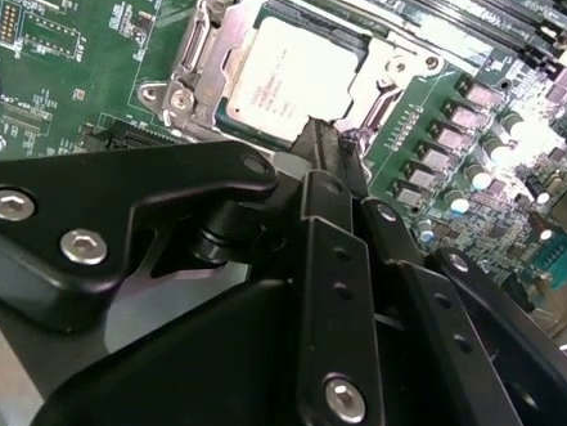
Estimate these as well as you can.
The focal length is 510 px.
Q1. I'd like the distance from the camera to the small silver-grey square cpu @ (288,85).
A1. 7.4 inches

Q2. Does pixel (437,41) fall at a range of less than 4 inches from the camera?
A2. No

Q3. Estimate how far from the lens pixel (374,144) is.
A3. 8.3 inches

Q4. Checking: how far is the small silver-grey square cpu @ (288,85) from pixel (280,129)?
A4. 0.7 inches

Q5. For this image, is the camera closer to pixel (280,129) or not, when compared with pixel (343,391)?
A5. No

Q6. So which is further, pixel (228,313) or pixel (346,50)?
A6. Pixel (346,50)

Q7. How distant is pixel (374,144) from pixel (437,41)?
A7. 1.9 inches

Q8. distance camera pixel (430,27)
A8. 7.2 inches

